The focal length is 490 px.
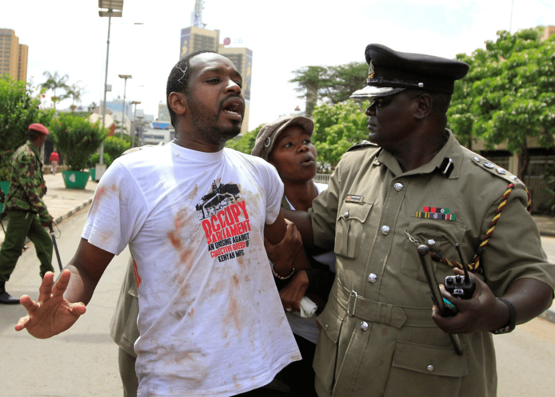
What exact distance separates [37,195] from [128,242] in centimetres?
498

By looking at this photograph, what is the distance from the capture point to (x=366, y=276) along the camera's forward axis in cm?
208

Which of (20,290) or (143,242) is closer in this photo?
(143,242)

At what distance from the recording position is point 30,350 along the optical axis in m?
4.53

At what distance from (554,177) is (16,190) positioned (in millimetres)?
20986

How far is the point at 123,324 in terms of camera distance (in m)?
2.72

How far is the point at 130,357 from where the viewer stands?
276 centimetres

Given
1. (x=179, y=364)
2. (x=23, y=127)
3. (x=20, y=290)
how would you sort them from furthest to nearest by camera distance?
(x=23, y=127), (x=20, y=290), (x=179, y=364)

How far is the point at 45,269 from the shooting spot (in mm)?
6453

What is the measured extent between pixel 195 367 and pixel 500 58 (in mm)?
21903

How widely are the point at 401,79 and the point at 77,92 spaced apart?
60.0 meters

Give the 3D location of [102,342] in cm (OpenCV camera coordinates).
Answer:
(-173, 142, 484)

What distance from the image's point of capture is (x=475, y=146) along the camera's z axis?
87.9 feet

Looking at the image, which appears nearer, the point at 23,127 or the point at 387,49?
the point at 387,49

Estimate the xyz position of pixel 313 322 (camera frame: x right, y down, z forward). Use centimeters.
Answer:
(20, 70, 275)

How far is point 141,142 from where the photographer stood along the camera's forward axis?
219ft

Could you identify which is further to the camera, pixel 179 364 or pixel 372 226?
pixel 372 226

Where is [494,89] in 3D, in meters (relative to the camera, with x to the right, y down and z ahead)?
(7.87, -3.96, 17.80)

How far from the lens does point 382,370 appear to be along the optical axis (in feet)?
6.51

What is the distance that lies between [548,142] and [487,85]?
9.80ft

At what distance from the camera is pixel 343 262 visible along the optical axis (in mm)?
2236

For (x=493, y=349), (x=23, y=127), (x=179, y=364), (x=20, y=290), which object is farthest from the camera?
(x=23, y=127)

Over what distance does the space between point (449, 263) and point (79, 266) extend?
1.41m
